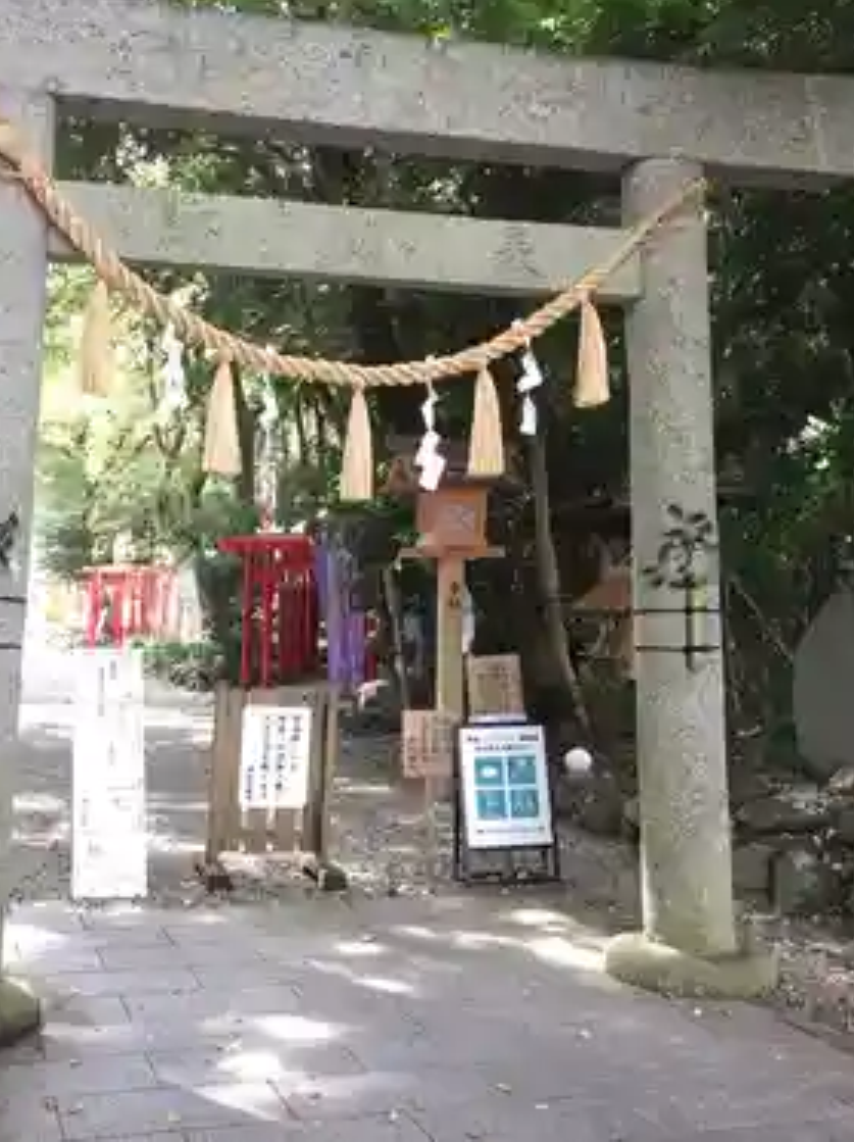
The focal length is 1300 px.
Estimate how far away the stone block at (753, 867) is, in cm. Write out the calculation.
Endpoints: (753, 841), (753, 894)
Physical size ≈ 30.8 cm
Size in the image = 894 − 841 = 53 px
Distance from the camera = focal length × physical size / size in the image = 1300 × 30.8 / 53 = 755.5 cm
